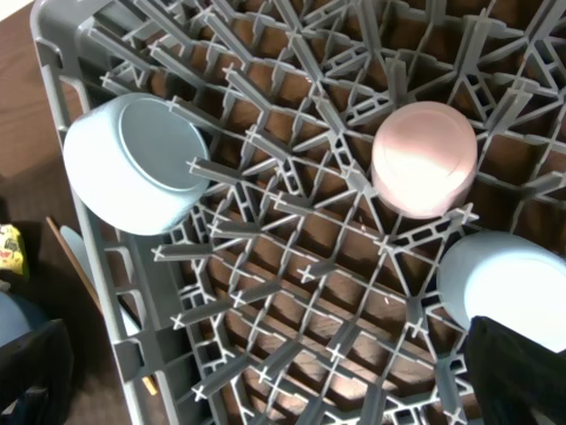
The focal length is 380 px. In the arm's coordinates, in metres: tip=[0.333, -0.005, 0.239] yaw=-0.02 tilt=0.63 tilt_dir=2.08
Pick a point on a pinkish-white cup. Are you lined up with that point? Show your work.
Pinkish-white cup: pixel (425, 139)
Spot straight below the gripper: (369, 281)
Gap right in the image ≈ 0.042 m
Gap up in the image ≈ 0.088 m
Image right, in the arm's axes = (cos(yaw), sin(yaw)) = (cos(-0.02), sin(-0.02)) = (1.000, -0.020)
Image up, in the arm's axes = (-sin(yaw), cos(yaw)) = (0.020, 1.000)
Move = gap right · image right + gap up · image up = 0.042 · (1.000, -0.020) + 0.088 · (0.020, 1.000) = (0.044, 0.087) m
Target = tip + move = (0.333, -0.005) + (0.044, 0.087) = (0.377, 0.082) m
Length of the move = √(0.044² + 0.087²) = 0.097 m
Lined up (within 0.02 m)? 0.097 ≥ 0.02, so no
